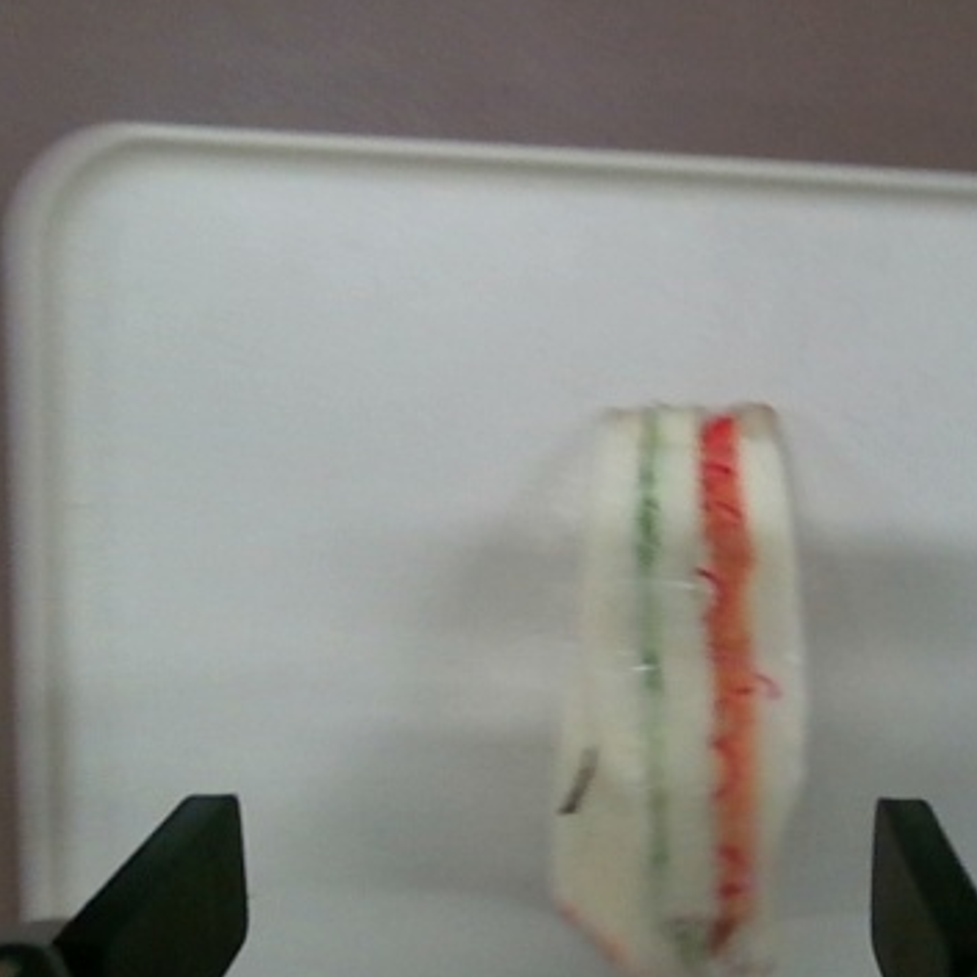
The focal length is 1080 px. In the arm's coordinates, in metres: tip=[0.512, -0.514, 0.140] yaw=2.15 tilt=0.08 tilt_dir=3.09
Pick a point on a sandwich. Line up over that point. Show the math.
Sandwich: pixel (679, 707)
Going straight down, the gripper lands at: (576, 640)
Offset right in the picture ≈ 0.024 m
Offset up in the picture ≈ -0.011 m
Picture right, in the arm's axes = (cos(yaw), sin(yaw)) = (cos(2.15), sin(2.15)) = (-0.547, 0.837)
Picture up, in the arm's axes = (-sin(yaw), cos(yaw)) = (-0.837, -0.547)
Move = offset right × picture right + offset up × picture up = 0.024 × (-0.547, 0.837) + (-0.011) × (-0.837, -0.547) = (-0.004, 0.026) m
Goal = tip + move = (0.512, -0.514) + (-0.004, 0.026) = (0.508, -0.488) m
Length of the move = √((-0.004)² + 0.026²) = 0.026 m
Lined up to begin with (within 0.02 m)? 0.026 ≥ 0.02, so no
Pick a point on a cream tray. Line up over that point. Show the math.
Cream tray: pixel (280, 485)
Going straight down, the gripper lands at: (576, 640)
Offset right in the picture ≈ -0.080 m
Offset up in the picture ≈ 0.036 m
Picture right, in the arm's axes = (cos(yaw), sin(yaw)) = (cos(2.15), sin(2.15)) = (-0.547, 0.837)
Picture up, in the arm's axes = (-sin(yaw), cos(yaw)) = (-0.837, -0.547)
Move = offset right × picture right + offset up × picture up = -0.080 × (-0.547, 0.837) + 0.036 × (-0.837, -0.547) = (0.014, -0.087) m
Goal = tip + move = (0.512, -0.514) + (0.014, -0.087) = (0.526, -0.601) m
Length of the move = √(0.014² + (-0.087)²) = 0.088 m
Lined up to begin with (within 0.02 m)? 0.088 ≥ 0.02, so no
